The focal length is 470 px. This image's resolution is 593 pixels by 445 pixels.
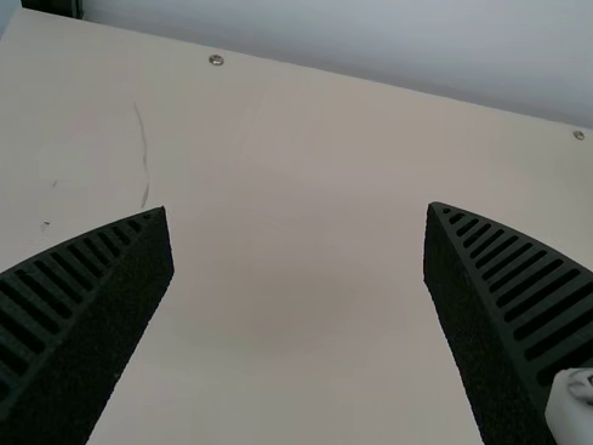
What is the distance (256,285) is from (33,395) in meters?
0.249

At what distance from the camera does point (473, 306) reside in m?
0.097

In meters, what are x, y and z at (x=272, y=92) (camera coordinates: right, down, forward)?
(-0.022, -0.122, 0.445)

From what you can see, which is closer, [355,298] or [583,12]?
[355,298]

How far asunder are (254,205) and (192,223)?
0.163ft

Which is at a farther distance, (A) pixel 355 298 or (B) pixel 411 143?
(B) pixel 411 143

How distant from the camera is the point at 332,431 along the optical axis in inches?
11.28

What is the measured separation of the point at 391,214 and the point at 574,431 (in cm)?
34.2

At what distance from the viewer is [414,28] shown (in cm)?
49.7

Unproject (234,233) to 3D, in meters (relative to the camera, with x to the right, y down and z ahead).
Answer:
(-0.044, 0.008, 0.346)

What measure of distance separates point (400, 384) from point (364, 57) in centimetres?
36.2

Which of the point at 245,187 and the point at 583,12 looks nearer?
the point at 245,187

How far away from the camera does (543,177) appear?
0.492 meters

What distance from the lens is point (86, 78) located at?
1.284ft

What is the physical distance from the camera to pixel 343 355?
0.316 m

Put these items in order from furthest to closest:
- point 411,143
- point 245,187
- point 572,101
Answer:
point 572,101 → point 411,143 → point 245,187

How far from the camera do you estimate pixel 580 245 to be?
0.446 meters

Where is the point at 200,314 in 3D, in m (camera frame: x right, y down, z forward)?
(-0.060, 0.058, 0.305)

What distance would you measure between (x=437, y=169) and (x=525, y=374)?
0.395 metres

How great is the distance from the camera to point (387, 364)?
32.1 centimetres

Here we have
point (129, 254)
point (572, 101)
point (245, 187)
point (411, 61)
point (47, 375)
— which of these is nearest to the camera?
point (47, 375)

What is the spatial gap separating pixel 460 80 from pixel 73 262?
0.543 m

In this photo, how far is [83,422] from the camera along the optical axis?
0.096m
